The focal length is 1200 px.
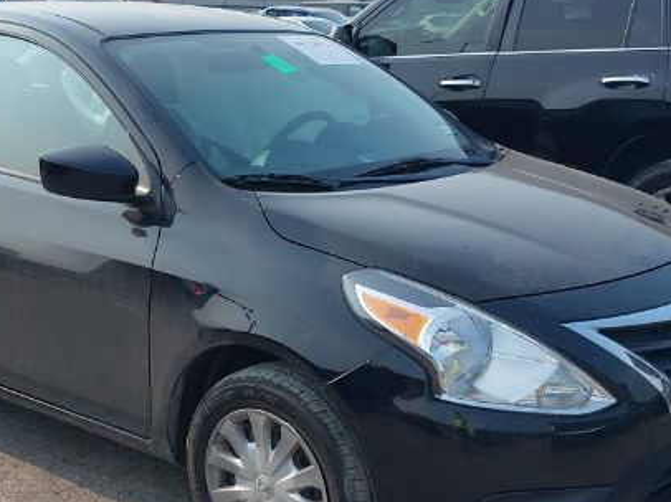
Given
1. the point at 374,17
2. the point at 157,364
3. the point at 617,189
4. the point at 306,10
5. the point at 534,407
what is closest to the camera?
the point at 534,407

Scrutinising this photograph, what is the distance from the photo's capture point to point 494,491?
9.99 ft

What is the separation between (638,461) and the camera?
3.10 metres

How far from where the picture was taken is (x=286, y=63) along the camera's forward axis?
175 inches

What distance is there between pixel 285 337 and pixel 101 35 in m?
1.47

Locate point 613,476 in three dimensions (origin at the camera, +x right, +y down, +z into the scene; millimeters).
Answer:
(705, 573, 3072)

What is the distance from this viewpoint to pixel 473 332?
3120mm

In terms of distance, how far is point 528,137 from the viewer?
721cm

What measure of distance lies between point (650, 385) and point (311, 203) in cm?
111

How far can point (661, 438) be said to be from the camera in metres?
3.15

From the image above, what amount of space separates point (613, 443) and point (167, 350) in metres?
1.34

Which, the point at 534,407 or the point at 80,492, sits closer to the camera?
the point at 534,407

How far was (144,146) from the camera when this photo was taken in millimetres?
3770

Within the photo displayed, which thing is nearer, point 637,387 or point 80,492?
point 637,387

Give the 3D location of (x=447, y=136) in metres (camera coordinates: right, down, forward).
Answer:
(0.42, -0.43, 4.60)

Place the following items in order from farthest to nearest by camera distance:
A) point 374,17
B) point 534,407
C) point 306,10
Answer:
point 306,10 > point 374,17 > point 534,407

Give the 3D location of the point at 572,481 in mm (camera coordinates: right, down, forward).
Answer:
(597, 582, 3045)

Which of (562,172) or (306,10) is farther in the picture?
(306,10)

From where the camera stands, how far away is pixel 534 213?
3789mm

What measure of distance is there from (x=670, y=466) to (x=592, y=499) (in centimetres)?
26

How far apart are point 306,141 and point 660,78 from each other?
129 inches

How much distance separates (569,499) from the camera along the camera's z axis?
3.06m

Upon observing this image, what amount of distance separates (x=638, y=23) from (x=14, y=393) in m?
4.32
